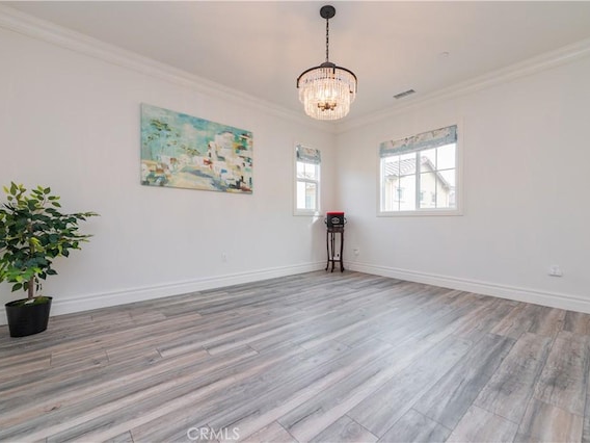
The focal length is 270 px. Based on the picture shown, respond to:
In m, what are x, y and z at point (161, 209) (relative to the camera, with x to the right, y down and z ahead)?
(-1.62, -0.15, 3.44)

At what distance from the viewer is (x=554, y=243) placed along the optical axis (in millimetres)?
2884

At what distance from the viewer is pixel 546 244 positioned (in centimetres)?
293

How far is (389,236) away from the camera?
4.50 meters

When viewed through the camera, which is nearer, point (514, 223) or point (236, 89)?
point (514, 223)

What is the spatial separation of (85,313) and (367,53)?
403 centimetres

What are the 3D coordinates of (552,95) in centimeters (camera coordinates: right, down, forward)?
(288, -141, 290)

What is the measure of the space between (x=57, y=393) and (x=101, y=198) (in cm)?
207

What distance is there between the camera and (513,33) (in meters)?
2.58

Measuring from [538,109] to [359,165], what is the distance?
255 cm

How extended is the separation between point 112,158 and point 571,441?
4.12 m

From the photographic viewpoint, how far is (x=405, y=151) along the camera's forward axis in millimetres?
4254

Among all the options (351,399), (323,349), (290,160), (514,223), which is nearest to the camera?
(351,399)

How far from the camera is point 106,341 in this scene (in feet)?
7.27

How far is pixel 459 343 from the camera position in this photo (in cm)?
203

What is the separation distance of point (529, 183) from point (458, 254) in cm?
118

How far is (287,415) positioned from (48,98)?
352 centimetres

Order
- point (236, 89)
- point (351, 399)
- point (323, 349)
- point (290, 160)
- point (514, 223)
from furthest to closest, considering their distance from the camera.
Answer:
point (290, 160)
point (236, 89)
point (514, 223)
point (323, 349)
point (351, 399)

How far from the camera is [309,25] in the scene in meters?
2.58

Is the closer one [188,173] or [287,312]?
[287,312]

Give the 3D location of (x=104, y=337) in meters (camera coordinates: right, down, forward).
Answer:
(-1.53, 0.93, 2.29)

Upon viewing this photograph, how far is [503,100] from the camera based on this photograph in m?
3.25
